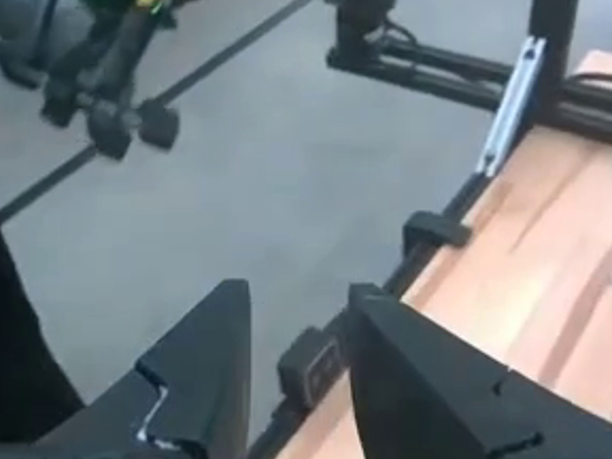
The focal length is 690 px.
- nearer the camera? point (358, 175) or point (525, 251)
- Of point (358, 175) and point (525, 251), the shallower in depth is point (525, 251).
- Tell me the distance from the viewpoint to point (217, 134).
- From where the picture was taken, point (217, 134) is about 2.24 m away.
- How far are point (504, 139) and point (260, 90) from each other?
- Straight-line distance, point (504, 139) to point (260, 90): 1.75 m.
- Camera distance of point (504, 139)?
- From the viewpoint of this photo, point (504, 139) is 0.75 m away.
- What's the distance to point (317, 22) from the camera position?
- Point (317, 22) is at a depth of 2.73 m.
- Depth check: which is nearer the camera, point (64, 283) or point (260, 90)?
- Between point (260, 90) and point (64, 283), the nearer to the camera turns out to be point (64, 283).
